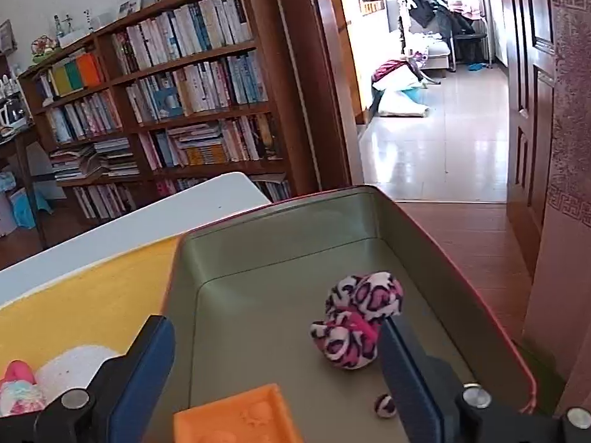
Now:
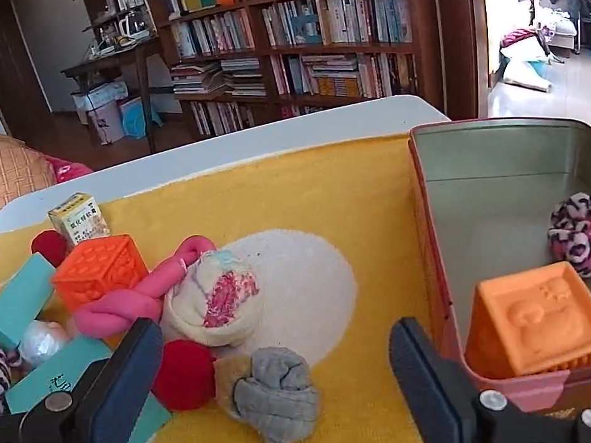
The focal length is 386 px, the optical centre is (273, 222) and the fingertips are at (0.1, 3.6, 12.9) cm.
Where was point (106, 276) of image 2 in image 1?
out of view
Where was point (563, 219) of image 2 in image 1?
[332, 307]
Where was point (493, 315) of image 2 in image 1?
out of view
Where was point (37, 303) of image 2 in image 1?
out of view
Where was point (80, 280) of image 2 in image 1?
out of view
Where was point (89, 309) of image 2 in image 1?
out of view
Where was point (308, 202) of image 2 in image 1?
[113, 314]
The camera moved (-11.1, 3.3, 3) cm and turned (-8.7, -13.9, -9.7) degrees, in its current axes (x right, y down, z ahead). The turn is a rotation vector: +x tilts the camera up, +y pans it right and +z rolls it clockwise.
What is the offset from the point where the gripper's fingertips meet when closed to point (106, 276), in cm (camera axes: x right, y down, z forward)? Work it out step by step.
In image 1: out of view, so can't triangulate
Depth ≈ 25.1 cm
Right of the camera ≈ -11.8 cm
Down from the camera ≈ 3.8 cm
From the fingertips = (right, down, depth) − fingertips = (-11.8, 3.8, 25.1) − (0.1, 3.6, 12.9) = (-11.9, 0.2, 12.2) cm
Would closing now pinch that exact spot? no
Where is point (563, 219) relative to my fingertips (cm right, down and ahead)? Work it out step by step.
In image 1: (332, 307)
Lens distortion: too large to triangulate
Depth ≈ 21.3 cm
Right of the camera ≈ 20.3 cm
Down from the camera ≈ -0.2 cm
From the fingertips = (right, down, depth) − fingertips = (20.3, -0.2, 21.3) − (0.1, 3.6, 12.9) = (20.2, -3.8, 8.4) cm
Would closing now pinch that exact spot? no
